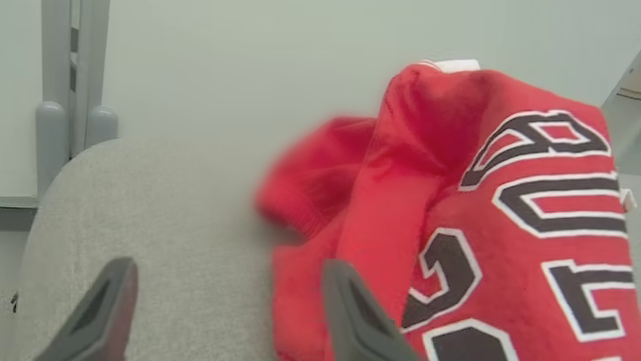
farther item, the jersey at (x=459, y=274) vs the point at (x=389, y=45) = the point at (x=389, y=45)
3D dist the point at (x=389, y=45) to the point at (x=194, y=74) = 30.2 cm
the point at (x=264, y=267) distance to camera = 25.5 cm
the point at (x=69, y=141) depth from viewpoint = 61.8 cm
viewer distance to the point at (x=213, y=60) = 65.5 cm
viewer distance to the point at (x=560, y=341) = 14.8 cm
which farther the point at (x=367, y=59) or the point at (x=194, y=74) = the point at (x=367, y=59)
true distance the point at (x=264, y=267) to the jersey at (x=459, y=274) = 11.1 cm
